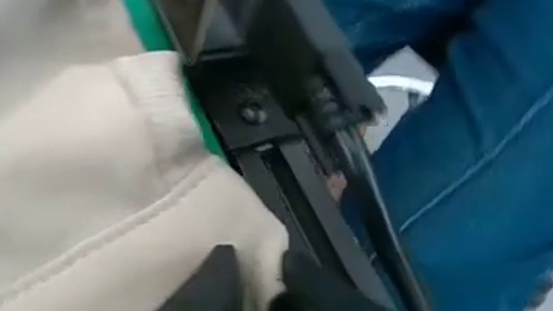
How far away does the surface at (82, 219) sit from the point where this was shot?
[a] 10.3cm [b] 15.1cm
a
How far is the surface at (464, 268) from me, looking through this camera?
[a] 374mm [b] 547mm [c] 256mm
a
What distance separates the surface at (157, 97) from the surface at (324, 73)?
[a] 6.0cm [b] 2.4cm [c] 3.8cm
c
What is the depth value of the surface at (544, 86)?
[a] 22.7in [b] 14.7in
b
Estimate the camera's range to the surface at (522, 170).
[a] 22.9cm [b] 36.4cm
b
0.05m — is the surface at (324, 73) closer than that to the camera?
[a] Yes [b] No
b
